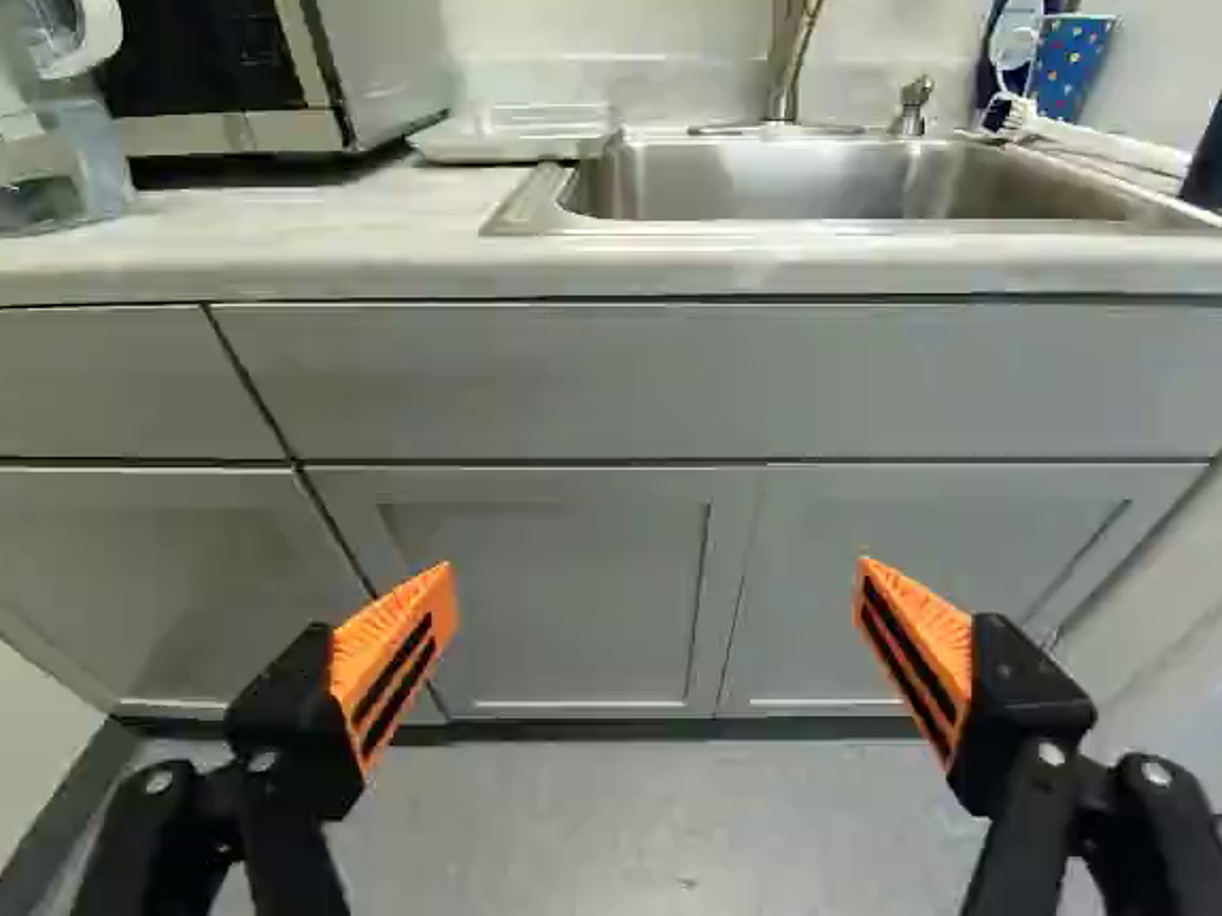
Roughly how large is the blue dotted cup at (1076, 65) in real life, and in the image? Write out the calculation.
Real size ≈ 8.0 cm
Endpoints: (1038, 56), (1100, 71)
Apparent size = sqrt((1100 - 1038)^2 + (71 - 56)^2) = 64 px
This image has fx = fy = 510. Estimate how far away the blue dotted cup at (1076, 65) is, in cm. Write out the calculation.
Distance = focal length * real size / apparent size = 510 * 8.0 / 64 = 63.8 cm
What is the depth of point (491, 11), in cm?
73.2
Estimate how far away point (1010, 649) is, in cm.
12.2
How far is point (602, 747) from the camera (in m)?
0.82
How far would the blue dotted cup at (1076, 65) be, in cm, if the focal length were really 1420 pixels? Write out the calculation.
Distance = focal length * real size / apparent size = 1420 * 8.0 / 64 = 177.5 cm
